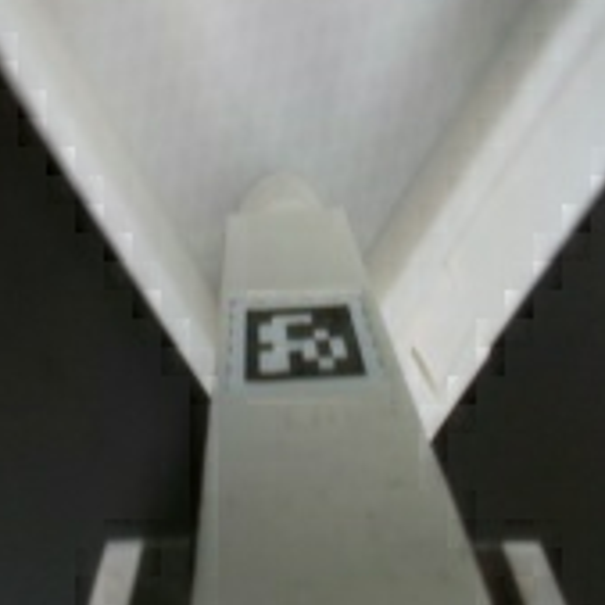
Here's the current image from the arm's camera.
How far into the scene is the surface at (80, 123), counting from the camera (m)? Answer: 0.157 m
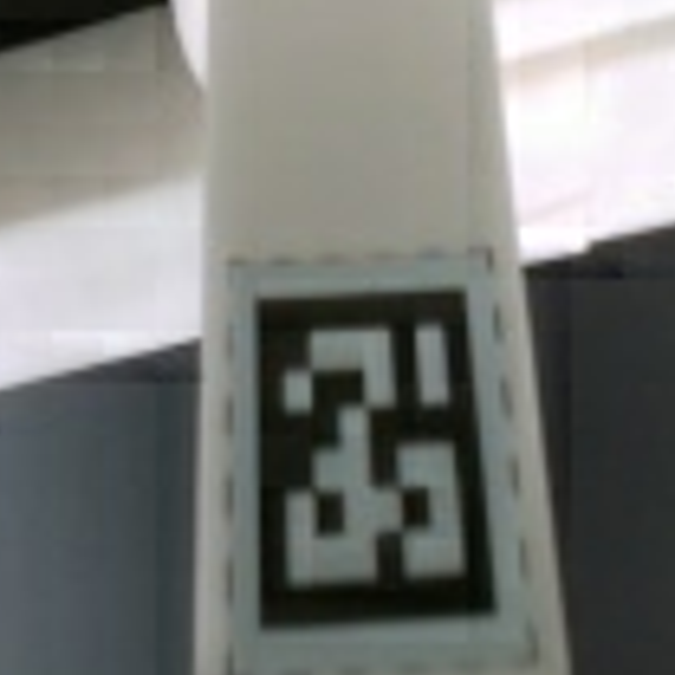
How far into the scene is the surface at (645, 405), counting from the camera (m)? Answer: 0.232 m
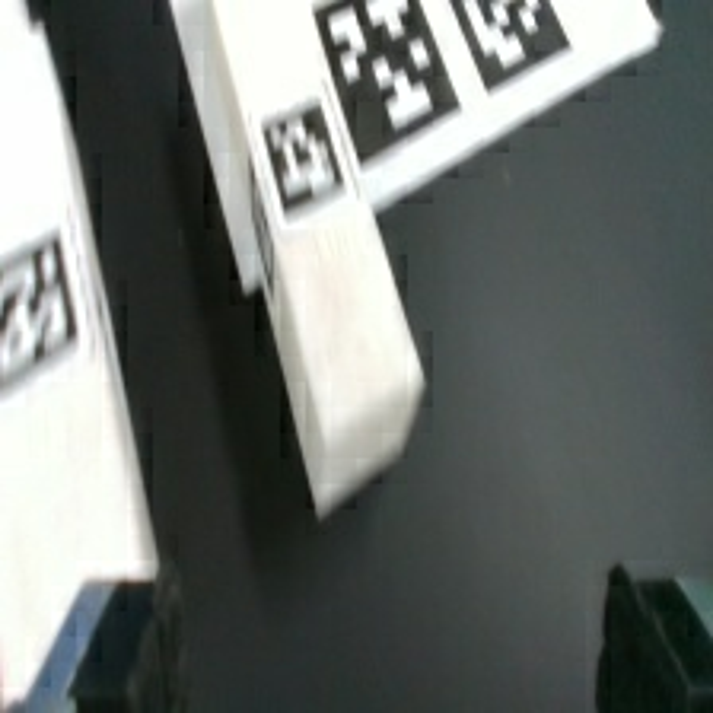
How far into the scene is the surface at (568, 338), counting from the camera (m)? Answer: 0.185 m
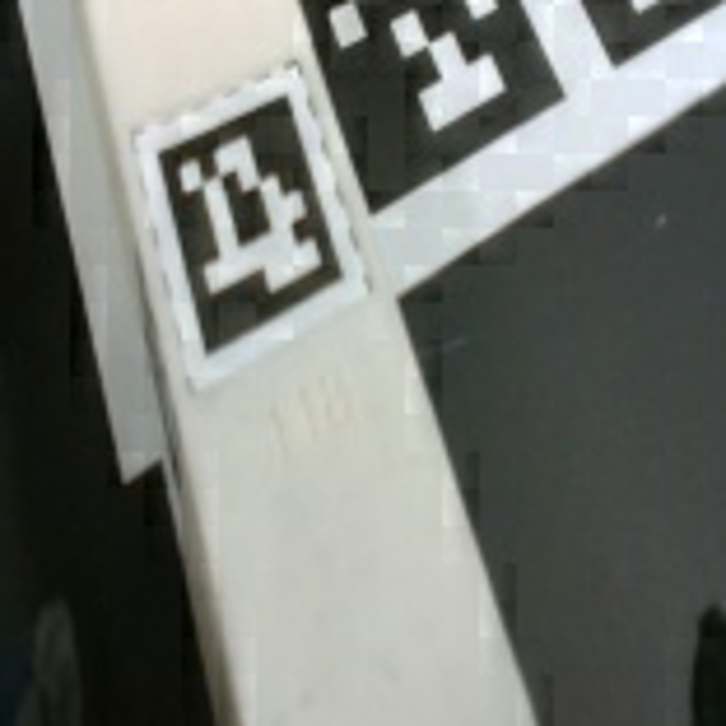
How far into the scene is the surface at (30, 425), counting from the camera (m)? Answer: 0.117 m
